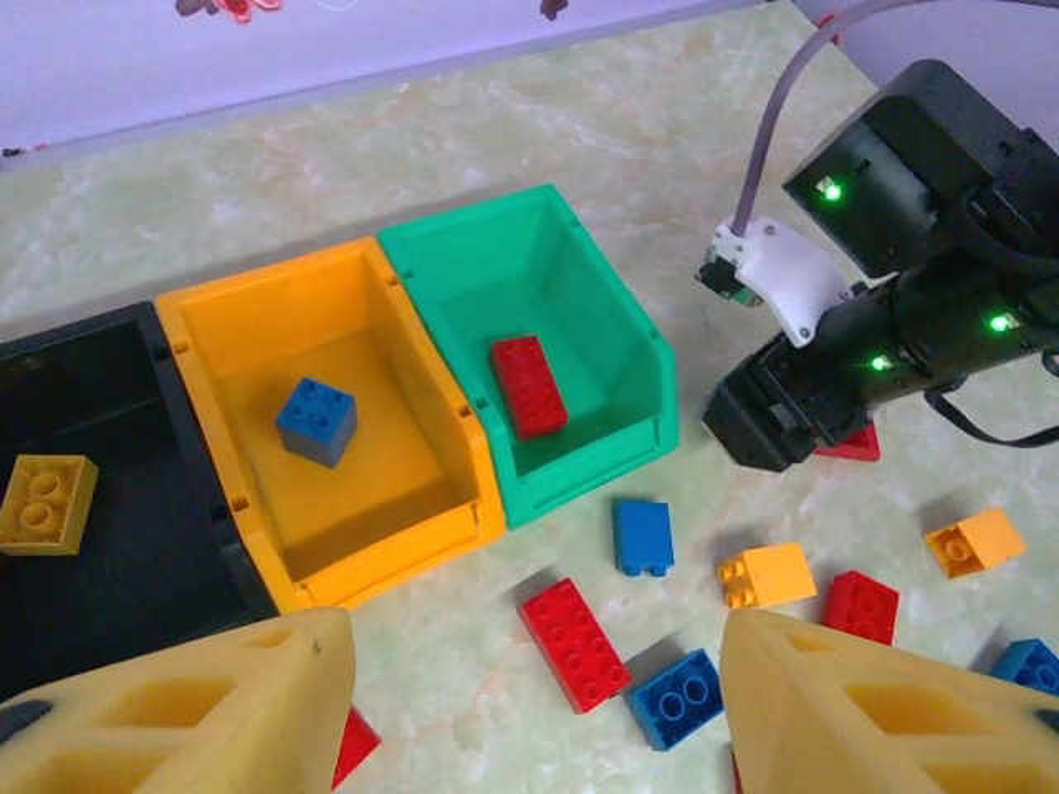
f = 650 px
Q1. Looking at this photo, what's the depth of the green bin near (621, 437)? Answer in a sentence.
A1. In camera coordinates, the green bin near (621, 437) has a depth of 38.1 cm.

Q2. Report the longest visible dimension of the red lego near (527, 386). Answer in a sentence.
A2. The actual length of the red lego near (527, 386) is close to 6.8 cm.

Q3. Looking at the picture, what's the actual width of the blue lego near (316, 419)? Answer in a sentence.
A3. A grasp on the blue lego near (316, 419) requires a jaw opening of about 4.4 cm.

Q4. Edge to edge, how wide is the red lego near (527, 386)? Answer in a sentence.
A4. The estimated width of the red lego near (527, 386) is 3.3 cm.

Q5. How long would a straight line from the black bin near (116, 373) to the orange bin near (373, 554) be? Answer in a sentence.
A5. Taking depth into account, the black bin near (116, 373) and the orange bin near (373, 554) are 17.2 cm apart.

Q6. which one is more distant the red lego near (527, 386) or the blue lego near (316, 419)
Answer in a sentence.
A6. Of the red lego near (527, 386) and the blue lego near (316, 419), the more remote from the camera is the red lego.

Q7. How far apart, point to point, are the green bin near (621, 437) and the yellow lego near (45, 502)? Answer in a sentence.
A7. The direct distance between the green bin near (621, 437) and the yellow lego near (45, 502) works out to 30.7 cm.

